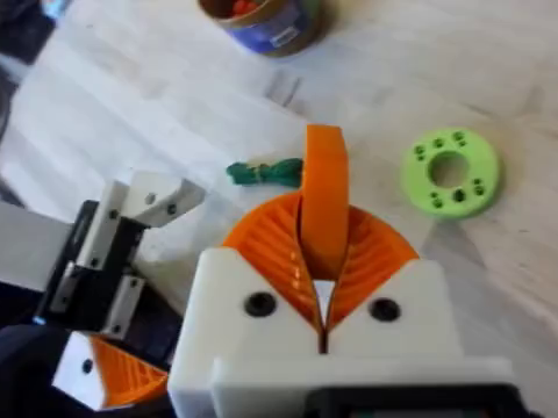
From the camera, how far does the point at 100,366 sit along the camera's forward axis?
0.316 meters

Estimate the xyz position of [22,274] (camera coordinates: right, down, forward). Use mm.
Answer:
(-191, 49, 336)

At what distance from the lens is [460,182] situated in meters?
0.403

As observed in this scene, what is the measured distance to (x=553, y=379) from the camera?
1.054ft

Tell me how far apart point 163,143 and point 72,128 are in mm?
231

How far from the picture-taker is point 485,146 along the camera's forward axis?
0.389 metres

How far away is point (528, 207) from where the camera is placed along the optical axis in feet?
1.213

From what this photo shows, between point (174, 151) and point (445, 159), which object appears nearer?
point (445, 159)

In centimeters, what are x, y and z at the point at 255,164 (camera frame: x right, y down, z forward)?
(-3.0, -5.7, 54.5)

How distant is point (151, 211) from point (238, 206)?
190 mm

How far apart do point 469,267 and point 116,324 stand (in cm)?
31.1

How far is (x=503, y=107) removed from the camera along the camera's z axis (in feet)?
1.343

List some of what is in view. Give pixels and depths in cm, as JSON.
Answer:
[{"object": "disc", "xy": [453, 174], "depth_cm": 40.7}, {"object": "holder", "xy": [266, 30], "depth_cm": 49.2}, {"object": "vegetable", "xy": [264, 174], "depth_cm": 50.2}]

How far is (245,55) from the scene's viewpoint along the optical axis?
2.015 feet

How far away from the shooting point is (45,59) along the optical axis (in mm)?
888

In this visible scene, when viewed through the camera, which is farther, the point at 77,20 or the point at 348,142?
the point at 77,20

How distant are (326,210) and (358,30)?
0.448 metres

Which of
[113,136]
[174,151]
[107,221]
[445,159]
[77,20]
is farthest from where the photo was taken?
[77,20]
